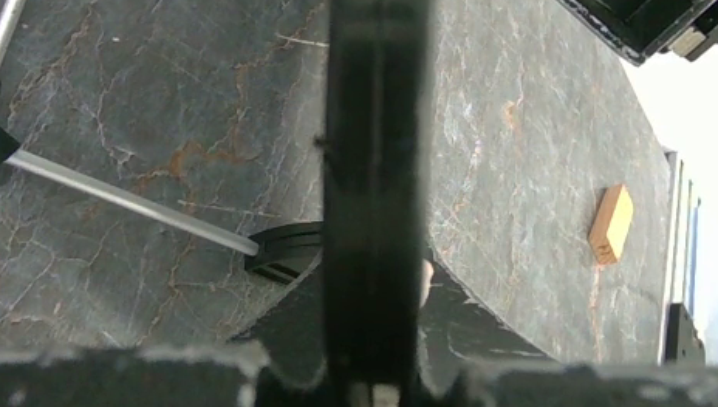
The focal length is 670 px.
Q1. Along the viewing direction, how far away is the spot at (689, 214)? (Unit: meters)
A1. Its depth is about 0.719 meters.

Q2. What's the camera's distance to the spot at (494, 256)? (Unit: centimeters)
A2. 38.0 centimeters or so.

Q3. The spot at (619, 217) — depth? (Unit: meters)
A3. Around 0.524 meters.

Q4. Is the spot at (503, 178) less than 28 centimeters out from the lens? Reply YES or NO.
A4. NO

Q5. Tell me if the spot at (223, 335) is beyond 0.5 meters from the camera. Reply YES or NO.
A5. NO

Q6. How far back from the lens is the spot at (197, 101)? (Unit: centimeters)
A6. The camera is 23.9 centimeters from the spot at (197, 101).

